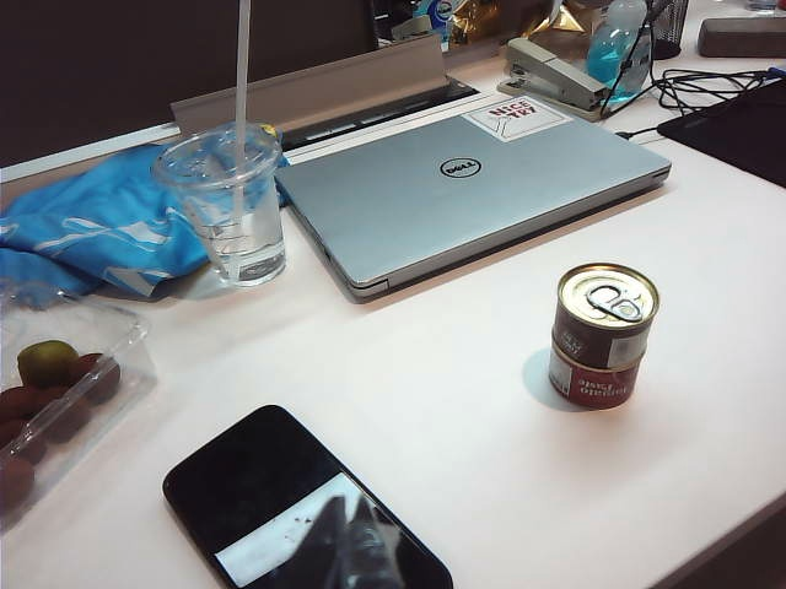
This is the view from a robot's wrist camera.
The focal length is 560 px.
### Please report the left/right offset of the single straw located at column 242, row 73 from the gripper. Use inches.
4.6in left or so.

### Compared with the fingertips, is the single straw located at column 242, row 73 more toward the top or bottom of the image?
The single straw located at column 242, row 73 is closer to the top edge than the fingertips.

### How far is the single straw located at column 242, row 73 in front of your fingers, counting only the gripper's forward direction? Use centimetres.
38.9cm in the pointing direction.

